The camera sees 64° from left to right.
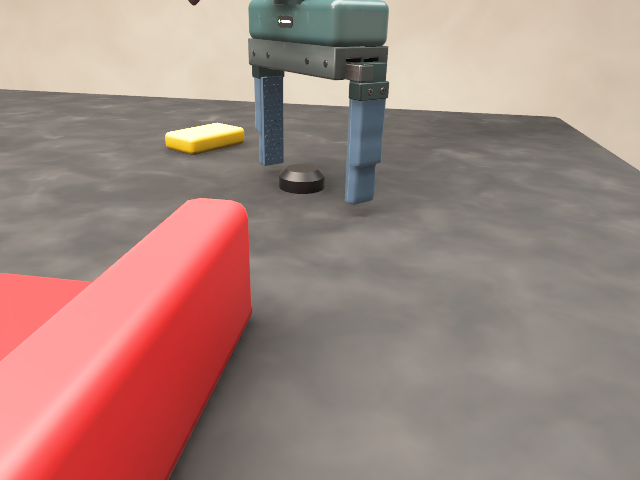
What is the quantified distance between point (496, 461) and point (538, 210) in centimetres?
26.3

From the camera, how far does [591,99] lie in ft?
6.548

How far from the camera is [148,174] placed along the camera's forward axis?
17.60 inches

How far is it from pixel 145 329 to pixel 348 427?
8.4cm

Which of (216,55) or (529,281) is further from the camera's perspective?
(216,55)

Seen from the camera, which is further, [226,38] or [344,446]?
[226,38]

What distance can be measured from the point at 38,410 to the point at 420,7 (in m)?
2.119

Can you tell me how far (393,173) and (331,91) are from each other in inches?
69.00

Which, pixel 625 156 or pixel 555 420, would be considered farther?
pixel 625 156

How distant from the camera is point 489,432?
0.179m

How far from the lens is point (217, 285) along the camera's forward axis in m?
0.183

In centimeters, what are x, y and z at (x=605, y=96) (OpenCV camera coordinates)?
(111.0, -55.8, 198.4)

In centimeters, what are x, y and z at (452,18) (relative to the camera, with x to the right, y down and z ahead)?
(50.8, -84.9, 195.4)

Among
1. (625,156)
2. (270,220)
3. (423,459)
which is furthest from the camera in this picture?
(625,156)

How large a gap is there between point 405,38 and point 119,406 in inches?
82.61

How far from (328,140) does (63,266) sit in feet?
1.180

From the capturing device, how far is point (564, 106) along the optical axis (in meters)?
2.020

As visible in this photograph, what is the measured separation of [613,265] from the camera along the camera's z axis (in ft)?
0.996

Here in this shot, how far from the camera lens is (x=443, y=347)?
0.735ft

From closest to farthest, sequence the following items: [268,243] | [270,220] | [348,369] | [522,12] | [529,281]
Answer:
[348,369] < [529,281] < [268,243] < [270,220] < [522,12]

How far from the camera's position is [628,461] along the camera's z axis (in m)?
0.169

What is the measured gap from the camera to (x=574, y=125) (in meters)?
2.043

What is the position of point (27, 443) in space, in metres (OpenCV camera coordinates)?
(-0.054, 0.037, 0.094)
